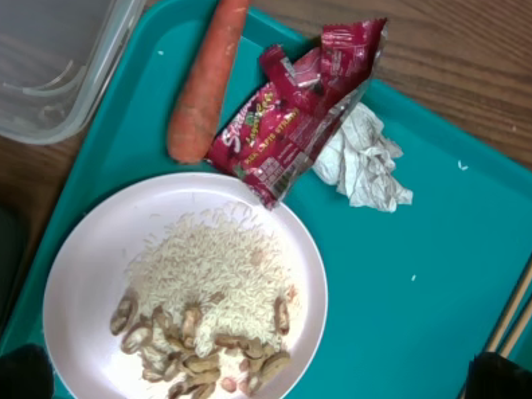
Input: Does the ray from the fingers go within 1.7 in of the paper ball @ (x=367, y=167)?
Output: No.
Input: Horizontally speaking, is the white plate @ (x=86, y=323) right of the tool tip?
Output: No.
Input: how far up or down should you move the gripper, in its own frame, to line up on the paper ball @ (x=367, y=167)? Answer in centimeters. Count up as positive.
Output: -2.4
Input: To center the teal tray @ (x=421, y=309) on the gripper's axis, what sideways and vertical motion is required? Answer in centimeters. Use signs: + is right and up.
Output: [13.2, -15.4]
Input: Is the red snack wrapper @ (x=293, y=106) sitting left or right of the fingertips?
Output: right
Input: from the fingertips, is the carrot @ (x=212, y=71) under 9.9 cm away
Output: No.
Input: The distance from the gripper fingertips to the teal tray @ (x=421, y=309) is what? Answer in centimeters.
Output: 29.6
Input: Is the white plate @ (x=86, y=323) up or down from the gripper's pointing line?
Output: down
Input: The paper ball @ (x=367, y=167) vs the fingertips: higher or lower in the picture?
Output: Higher.
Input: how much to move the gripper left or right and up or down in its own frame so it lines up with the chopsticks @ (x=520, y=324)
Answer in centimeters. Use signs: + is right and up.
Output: [23.0, -18.2]
